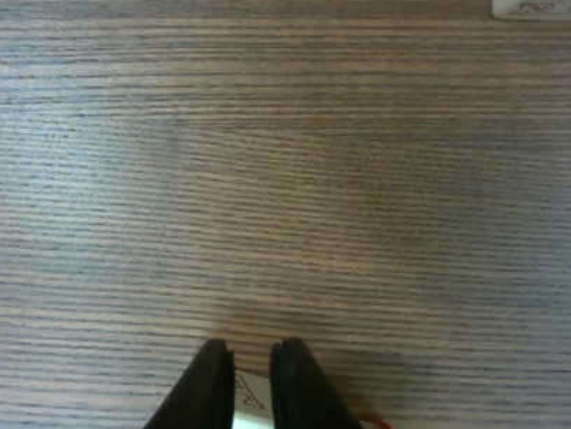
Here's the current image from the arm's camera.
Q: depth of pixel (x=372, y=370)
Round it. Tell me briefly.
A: In camera coordinates, pixel (x=372, y=370) has a depth of 0.15 m.
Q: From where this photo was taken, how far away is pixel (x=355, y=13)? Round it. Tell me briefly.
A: The camera is separated from pixel (x=355, y=13) by 0.15 m.
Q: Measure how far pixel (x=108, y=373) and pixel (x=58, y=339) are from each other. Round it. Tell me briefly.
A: The actual distance between pixel (x=108, y=373) and pixel (x=58, y=339) is close to 0.02 m.
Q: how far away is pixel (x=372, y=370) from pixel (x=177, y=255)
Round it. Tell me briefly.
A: The straight-line distance between pixel (x=177, y=255) and pixel (x=372, y=370) is 0.07 m.
